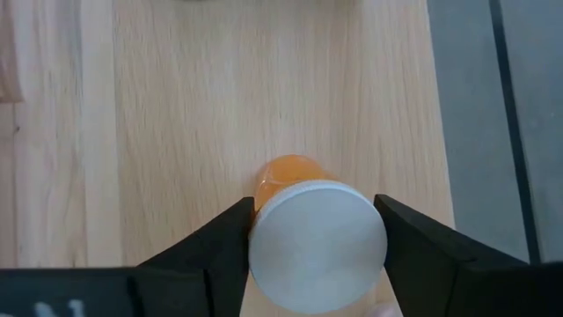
Distance, please: fingertips to the cap.
Answer: 0.024 metres.
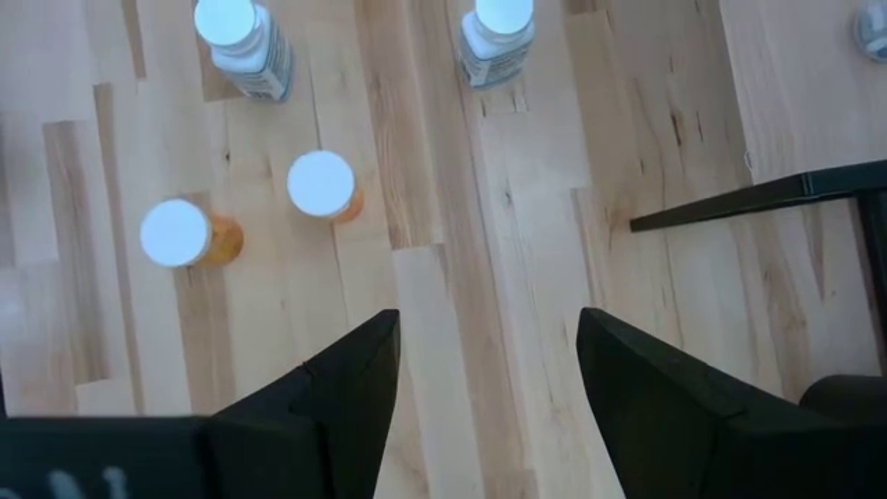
Distance, please: fingertips to the cap at pixel x=176, y=228.
Answer: 0.272 metres.
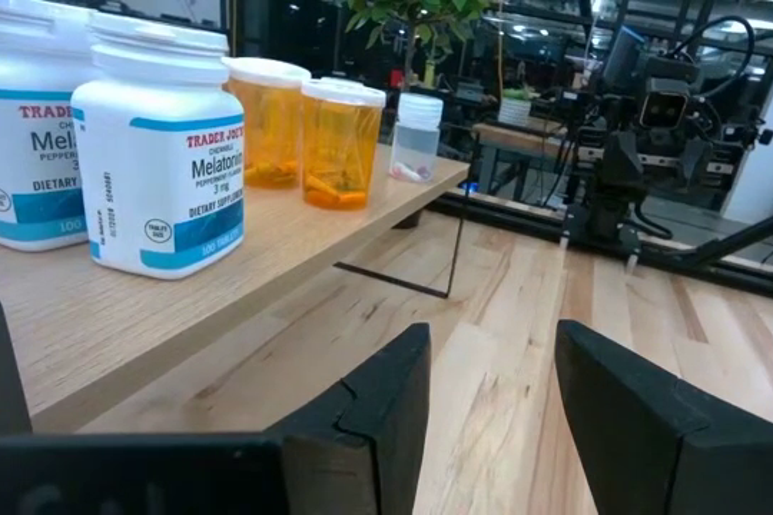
Distance, please: fingertips to the small white bottle at pixel x=414, y=148.
Answer: 0.280 metres.
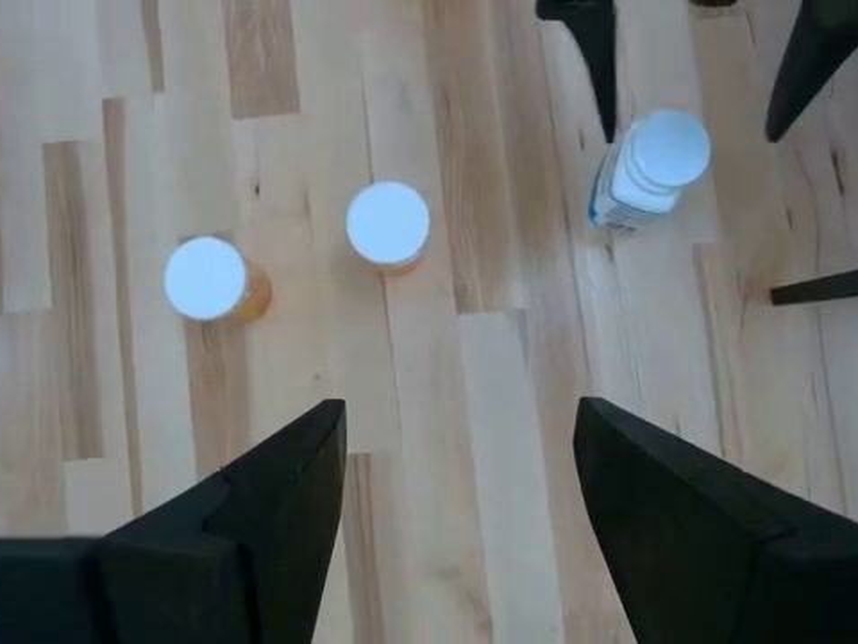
Distance, please: fingertips to the cap at pixel x=206, y=274.
Answer: 0.241 metres.
